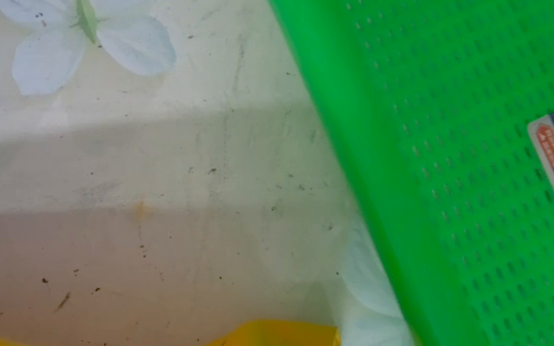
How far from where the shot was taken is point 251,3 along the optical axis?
20.5 cm

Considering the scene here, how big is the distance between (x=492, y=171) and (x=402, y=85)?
0.062 m

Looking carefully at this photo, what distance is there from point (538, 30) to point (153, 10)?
20.6 cm

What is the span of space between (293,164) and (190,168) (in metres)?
0.054

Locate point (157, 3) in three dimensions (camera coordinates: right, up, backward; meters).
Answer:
(-0.066, 0.085, -0.204)

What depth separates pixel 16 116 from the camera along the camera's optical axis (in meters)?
0.190

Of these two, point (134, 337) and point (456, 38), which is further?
point (456, 38)

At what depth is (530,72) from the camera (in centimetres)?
19.7

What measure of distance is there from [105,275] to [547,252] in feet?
0.749

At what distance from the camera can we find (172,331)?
0.568 ft

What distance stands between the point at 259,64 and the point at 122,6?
0.081 meters

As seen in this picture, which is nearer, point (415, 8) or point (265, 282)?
point (265, 282)

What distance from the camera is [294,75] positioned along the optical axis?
0.198m

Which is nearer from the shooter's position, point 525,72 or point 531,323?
point 531,323

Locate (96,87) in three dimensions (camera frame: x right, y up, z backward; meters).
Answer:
(-0.098, 0.042, -0.194)

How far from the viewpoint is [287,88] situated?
197 mm

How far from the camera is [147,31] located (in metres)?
0.201

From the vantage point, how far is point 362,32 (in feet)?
0.647

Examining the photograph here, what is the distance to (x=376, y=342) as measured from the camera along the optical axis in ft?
0.574

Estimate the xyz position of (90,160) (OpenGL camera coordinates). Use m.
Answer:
(-0.099, 0.005, -0.187)

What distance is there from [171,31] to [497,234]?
0.653ft
